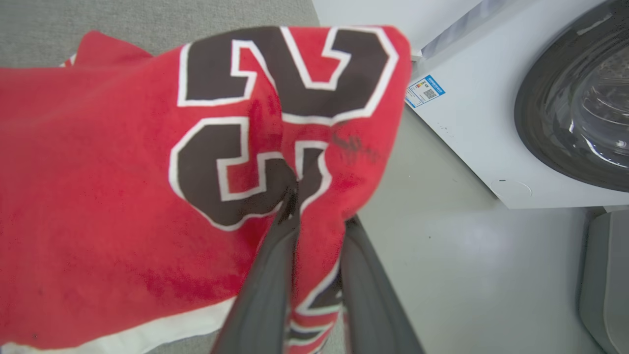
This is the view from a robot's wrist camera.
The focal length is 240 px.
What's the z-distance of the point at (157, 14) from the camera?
about 180 millimetres
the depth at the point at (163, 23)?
about 180 millimetres
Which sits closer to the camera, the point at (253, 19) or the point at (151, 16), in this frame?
the point at (151, 16)
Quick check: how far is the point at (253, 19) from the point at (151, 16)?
about 84 millimetres
